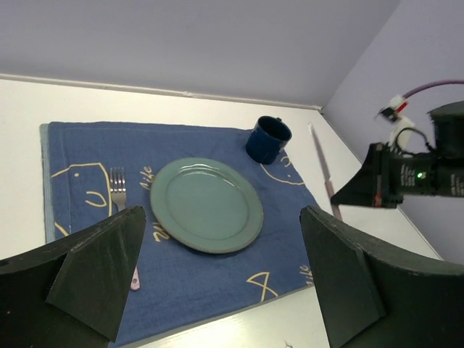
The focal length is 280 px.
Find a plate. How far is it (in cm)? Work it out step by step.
Location: (205, 204)
Edge pixels: (155, 179), (259, 231)
Apparent size = sqrt((259 - 155)^2 + (231 - 179)^2) = 116 px
Physical size: about 21.5 cm
Depth = focal length * physical size / apparent size = 280 * 21.5 / 116 = 51.9 cm
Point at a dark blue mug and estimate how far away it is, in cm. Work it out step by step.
Location: (270, 137)
Edge pixels: (257, 161), (279, 118)
Apparent size = sqrt((279 - 257)^2 + (161 - 118)^2) = 48 px
Physical size: about 11.9 cm
Depth = focal length * physical size / apparent size = 280 * 11.9 / 48 = 69.4 cm
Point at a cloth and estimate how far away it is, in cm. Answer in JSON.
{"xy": [191, 286], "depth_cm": 42.6}
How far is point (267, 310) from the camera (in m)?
0.45
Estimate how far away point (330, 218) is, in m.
0.12
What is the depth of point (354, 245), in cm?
8.9
